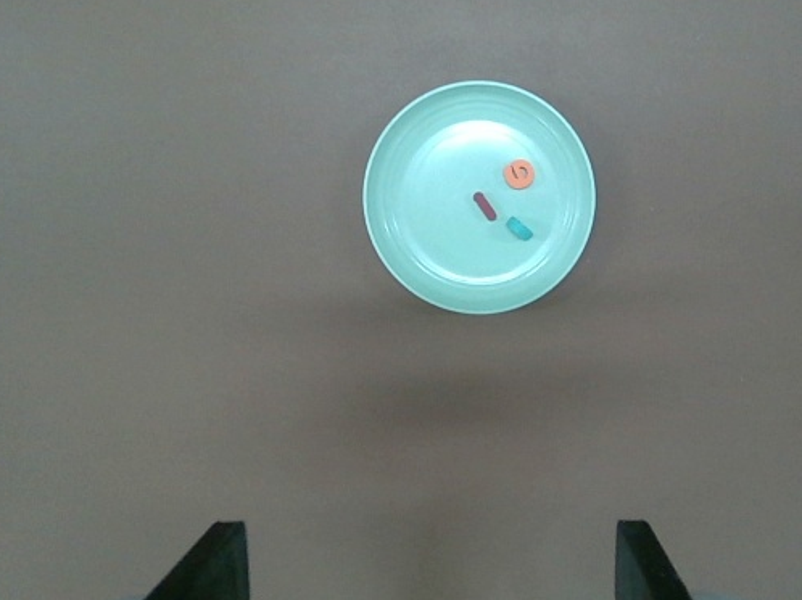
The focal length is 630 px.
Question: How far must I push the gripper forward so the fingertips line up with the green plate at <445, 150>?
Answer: 39.1 cm.

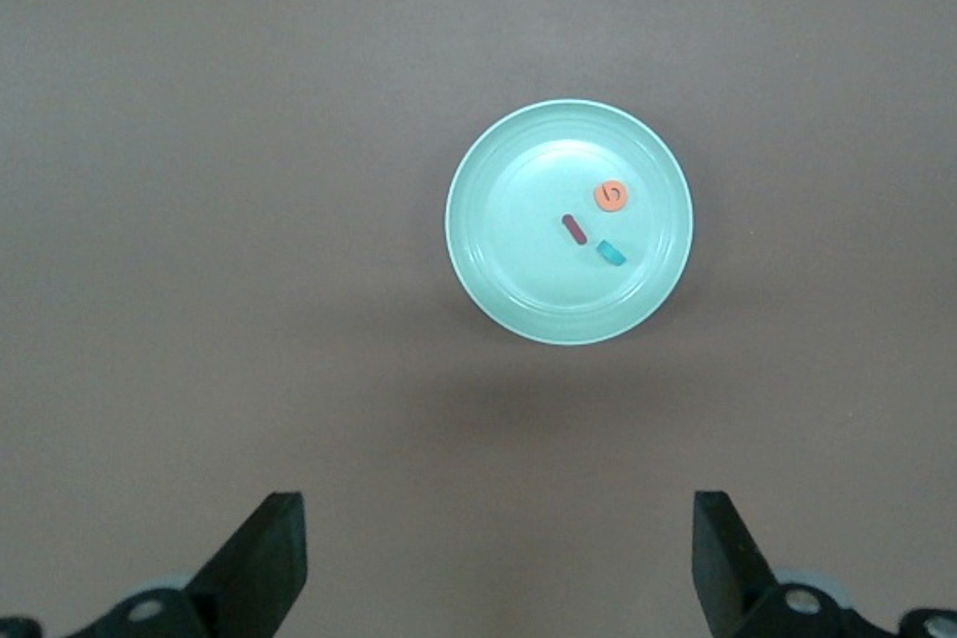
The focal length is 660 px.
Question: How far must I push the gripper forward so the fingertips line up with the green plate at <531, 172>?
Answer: 38.5 cm.

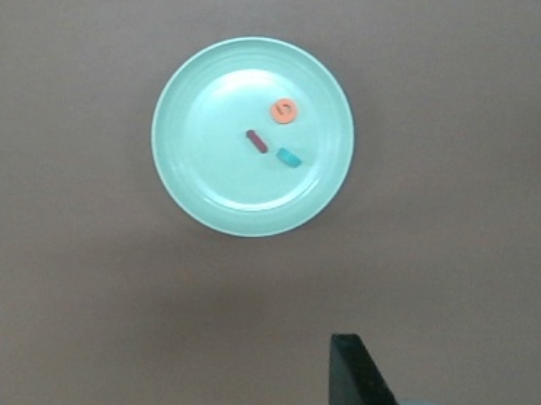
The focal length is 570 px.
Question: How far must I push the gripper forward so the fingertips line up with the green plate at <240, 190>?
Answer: 41.4 cm.

